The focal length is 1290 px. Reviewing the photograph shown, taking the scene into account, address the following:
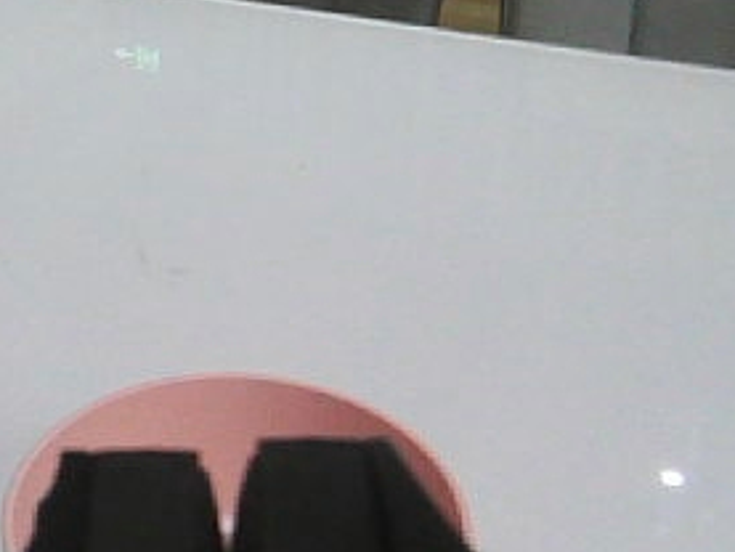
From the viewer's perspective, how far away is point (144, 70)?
81.6 cm

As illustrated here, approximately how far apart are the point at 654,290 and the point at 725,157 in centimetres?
16.5

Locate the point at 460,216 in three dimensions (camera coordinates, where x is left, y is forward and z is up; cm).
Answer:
(-4.7, 67.4, 3.1)

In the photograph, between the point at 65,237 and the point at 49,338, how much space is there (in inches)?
3.52

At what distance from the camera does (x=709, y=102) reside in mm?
823

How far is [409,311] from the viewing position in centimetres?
59.2

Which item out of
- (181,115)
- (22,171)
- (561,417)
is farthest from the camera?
(181,115)

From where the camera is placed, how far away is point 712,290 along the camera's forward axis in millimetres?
628

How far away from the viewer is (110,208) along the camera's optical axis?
2.148 ft

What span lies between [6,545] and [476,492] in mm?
169

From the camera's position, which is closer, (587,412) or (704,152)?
(587,412)

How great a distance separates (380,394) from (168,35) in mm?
418

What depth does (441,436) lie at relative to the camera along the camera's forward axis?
20.27 inches

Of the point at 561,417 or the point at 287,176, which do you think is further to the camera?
the point at 287,176

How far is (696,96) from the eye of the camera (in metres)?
0.831

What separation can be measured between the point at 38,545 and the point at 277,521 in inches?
0.80

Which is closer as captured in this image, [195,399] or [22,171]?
[195,399]

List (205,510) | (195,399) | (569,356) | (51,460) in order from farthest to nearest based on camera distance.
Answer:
1. (569,356)
2. (195,399)
3. (51,460)
4. (205,510)

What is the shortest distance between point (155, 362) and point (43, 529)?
439 millimetres

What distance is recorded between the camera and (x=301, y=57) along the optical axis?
33.42 inches

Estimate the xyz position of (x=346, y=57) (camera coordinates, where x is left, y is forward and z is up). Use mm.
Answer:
(14, 853, 144)

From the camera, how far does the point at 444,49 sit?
2.880 feet

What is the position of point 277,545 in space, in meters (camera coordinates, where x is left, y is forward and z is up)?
(0.008, 0.108, -0.022)
